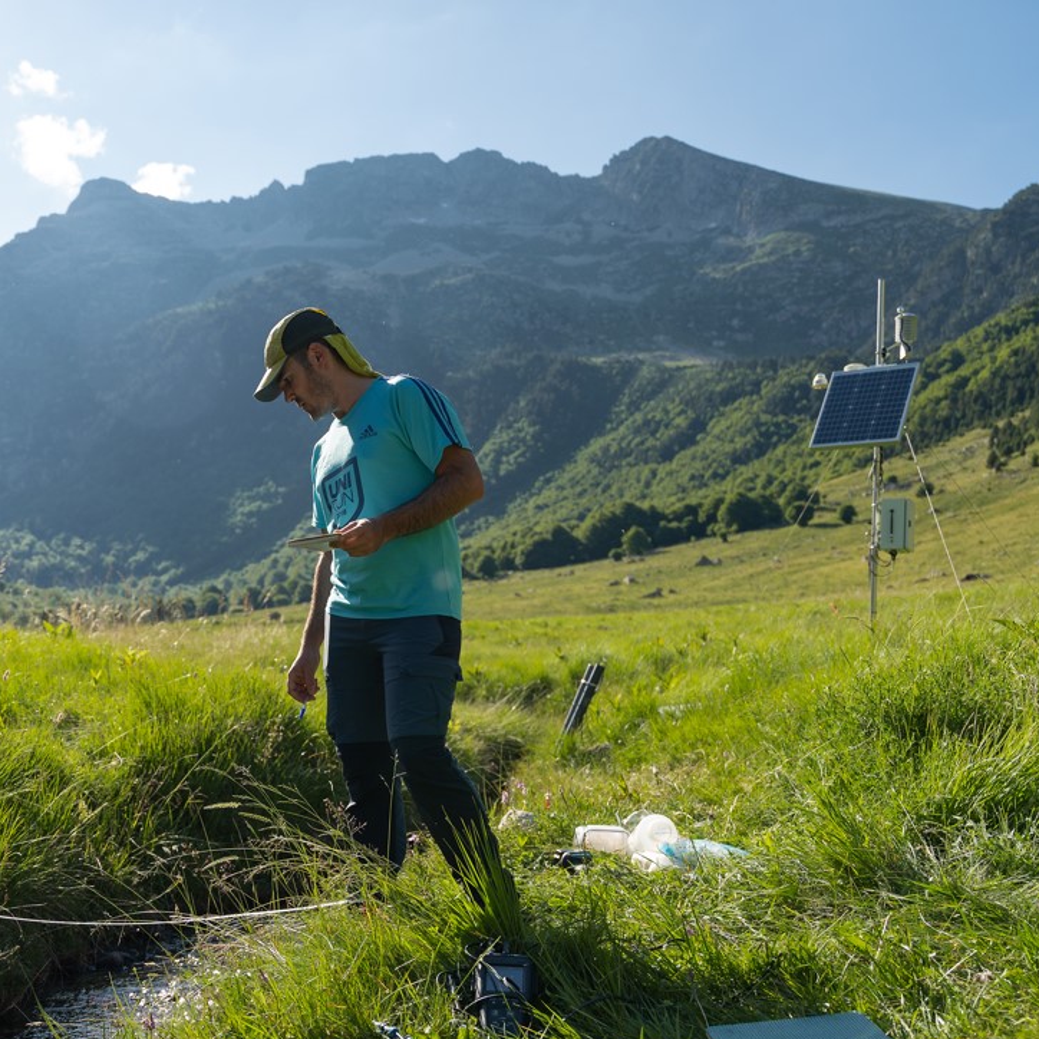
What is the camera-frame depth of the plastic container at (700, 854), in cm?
441.8
